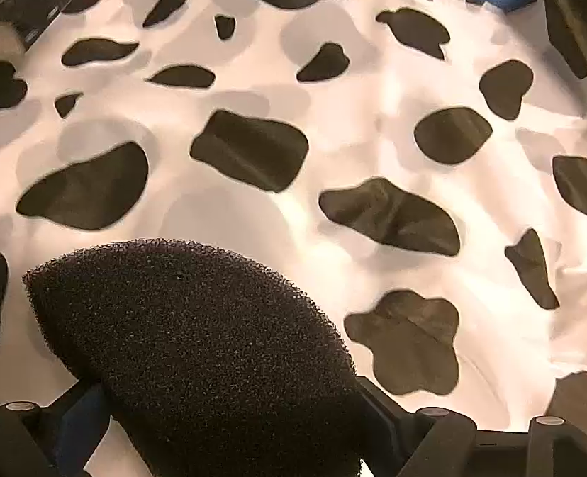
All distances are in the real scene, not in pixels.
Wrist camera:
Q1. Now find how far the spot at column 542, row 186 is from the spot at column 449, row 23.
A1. 18.1 centimeters

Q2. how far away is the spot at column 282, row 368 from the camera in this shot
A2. 11.6 centimeters

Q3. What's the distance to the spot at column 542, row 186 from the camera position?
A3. 33.3 centimeters

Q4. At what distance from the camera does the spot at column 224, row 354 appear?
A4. 11.6 centimeters

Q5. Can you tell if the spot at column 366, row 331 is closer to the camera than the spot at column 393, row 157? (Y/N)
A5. Y

